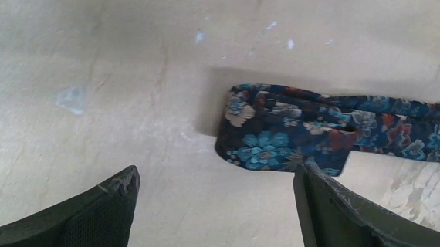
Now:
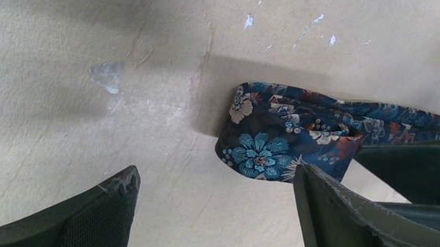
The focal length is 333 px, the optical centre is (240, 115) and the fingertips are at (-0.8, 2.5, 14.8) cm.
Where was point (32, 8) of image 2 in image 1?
out of view
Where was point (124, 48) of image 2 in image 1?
[82, 73]
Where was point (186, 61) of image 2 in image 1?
[143, 79]
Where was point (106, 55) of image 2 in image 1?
[66, 82]
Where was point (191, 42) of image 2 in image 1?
[145, 62]
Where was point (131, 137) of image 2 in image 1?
[101, 152]
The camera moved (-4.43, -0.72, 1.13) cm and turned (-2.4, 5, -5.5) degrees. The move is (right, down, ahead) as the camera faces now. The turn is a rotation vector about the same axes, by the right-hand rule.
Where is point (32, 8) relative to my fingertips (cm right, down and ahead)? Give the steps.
Match in image 1: out of view, so can't triangulate
Depth by eye ≈ 14.2 cm
Right of the camera = (x - centre x) × depth / focal length = (32 - 240) × 14.2 / 333 = -8.9 cm
Down from the camera = (y - centre y) × depth / focal length = (8 - 115) × 14.2 / 333 = -4.6 cm
Offset = (right, down, depth) - fingertips = (-8.9, -4.6, 14.2) - (-0.8, 2.5, 14.8) = (-8.1, -7.1, -0.6) cm
If I closed now, would that point be between the fingertips? no
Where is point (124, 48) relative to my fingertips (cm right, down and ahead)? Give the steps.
Match in image 1: (82, 73)
Lens distortion: small
Without the rotation = (82, 73) rotated by (2.4, -5, 5.5) degrees = (49, 39)
Parallax in x = 49 - 124 = -75 px
Pixels from centre = 49 - 240 = -191 px
Depth = (focal length × move right - pixels from centre × move ahead) / parallax = (333 × (-4.43) - (-191) × 1.13) / (-75) = (-1475.19 - (-215.83)) / (-75) = -1259.36 / (-75) = 16.8 cm
Right of the camera = (x - centre x) × depth / focal length = (124 - 240) × 16.8 / 333 = -5.9 cm
Down from the camera = (y - centre y) × depth / focal length = (48 - 115) × 16.8 / 333 = -3.4 cm
Offset = (right, down, depth) - fingertips = (-5.9, -3.4, 16.8) - (-0.8, 2.5, 14.8) = (-5.1, -5.9, 2.0) cm
If I closed now, would that point be between the fingertips? no
